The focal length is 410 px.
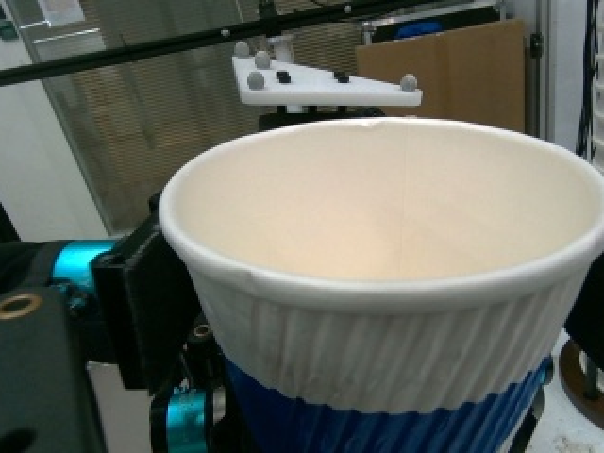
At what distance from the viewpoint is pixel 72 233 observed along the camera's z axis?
97.87 inches

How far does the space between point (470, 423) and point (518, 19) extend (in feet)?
6.640

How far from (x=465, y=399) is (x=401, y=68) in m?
1.876

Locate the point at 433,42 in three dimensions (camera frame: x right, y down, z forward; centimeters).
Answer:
(55.8, -78.3, 169.8)

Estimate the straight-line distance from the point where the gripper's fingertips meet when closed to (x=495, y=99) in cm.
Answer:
193.1

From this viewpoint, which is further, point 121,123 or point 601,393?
point 121,123

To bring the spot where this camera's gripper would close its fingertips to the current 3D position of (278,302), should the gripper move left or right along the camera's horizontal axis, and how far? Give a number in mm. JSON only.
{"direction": "left", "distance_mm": 21}

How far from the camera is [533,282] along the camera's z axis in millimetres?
49

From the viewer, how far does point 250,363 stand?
6.4cm

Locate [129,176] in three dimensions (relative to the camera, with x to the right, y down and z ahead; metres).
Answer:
(-0.979, -0.286, 2.419)

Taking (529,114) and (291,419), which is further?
(529,114)

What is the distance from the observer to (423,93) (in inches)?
69.65

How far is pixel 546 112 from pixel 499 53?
13.70 inches

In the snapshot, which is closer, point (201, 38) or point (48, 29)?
point (201, 38)

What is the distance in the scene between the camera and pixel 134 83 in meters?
2.232

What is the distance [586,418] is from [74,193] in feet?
8.625

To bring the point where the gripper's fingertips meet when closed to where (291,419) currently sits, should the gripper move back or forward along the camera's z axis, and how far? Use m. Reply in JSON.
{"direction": "back", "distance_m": 0.045}

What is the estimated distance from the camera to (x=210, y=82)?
2272 mm

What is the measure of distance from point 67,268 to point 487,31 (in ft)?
6.461

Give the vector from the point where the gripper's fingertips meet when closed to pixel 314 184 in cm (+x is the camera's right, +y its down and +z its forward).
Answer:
(-1.4, -1.7, -0.6)

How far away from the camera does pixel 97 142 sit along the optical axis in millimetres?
2329

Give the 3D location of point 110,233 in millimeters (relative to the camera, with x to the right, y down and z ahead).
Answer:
(-1133, 39, 2530)

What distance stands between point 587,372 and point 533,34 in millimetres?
1944

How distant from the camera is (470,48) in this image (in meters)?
1.688

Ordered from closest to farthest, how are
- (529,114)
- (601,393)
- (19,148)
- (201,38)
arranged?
(601,393) → (201,38) → (529,114) → (19,148)

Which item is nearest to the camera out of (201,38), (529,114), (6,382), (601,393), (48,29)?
(6,382)

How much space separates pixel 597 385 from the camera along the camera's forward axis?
24.8 centimetres
